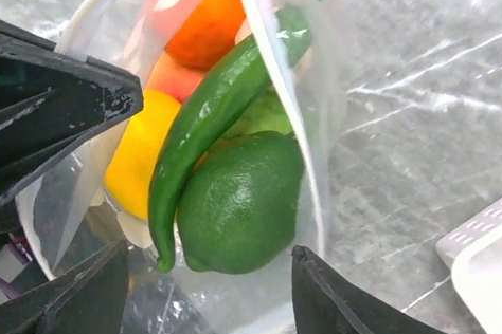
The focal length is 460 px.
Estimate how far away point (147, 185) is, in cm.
27.6
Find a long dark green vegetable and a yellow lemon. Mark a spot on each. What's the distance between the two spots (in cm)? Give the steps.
Long dark green vegetable: pixel (237, 80), depth ≈ 22.7 cm
Yellow lemon: pixel (131, 168), depth ≈ 27.4 cm
Gap across the image ≈ 7.4 cm
Depth gap = 27.4 − 22.7 = 4.7 cm
Distance = √(gap across the image² + depth gap²) = √(7.4² + 4.7²) = 8.8 cm
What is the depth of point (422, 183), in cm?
36.1
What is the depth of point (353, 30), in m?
0.363
